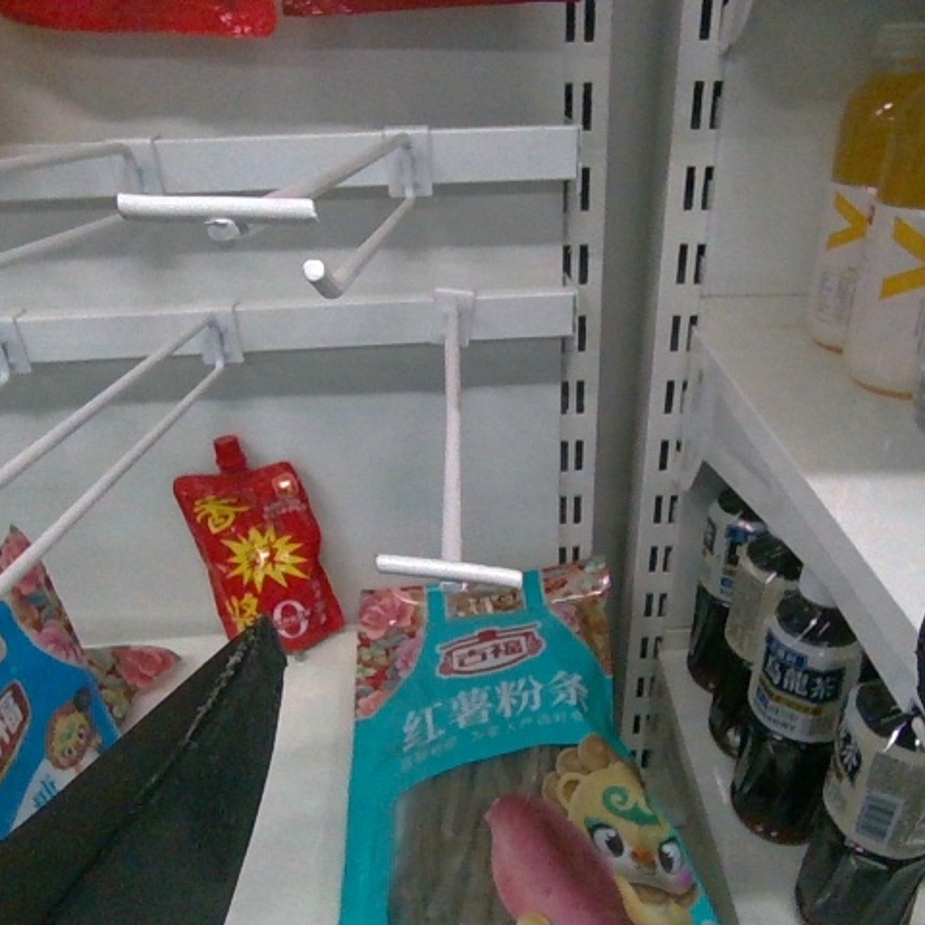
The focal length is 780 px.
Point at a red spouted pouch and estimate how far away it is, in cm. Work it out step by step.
Pixel: (249, 519)
Edge pixels: (205, 564), (317, 523)
Apparent size = √((317 − 205)² + (564 − 523)²) = 119 px
Actual size ≈ 8.7 cm
Distance = focal length × actual size ÷ apparent size = 780 × 8.7 ÷ 119 = 57.0 cm
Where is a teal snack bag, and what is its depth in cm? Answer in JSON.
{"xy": [502, 810], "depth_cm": 41.9}
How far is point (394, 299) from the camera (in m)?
0.480
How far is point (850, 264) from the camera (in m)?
0.456
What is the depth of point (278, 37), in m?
0.414
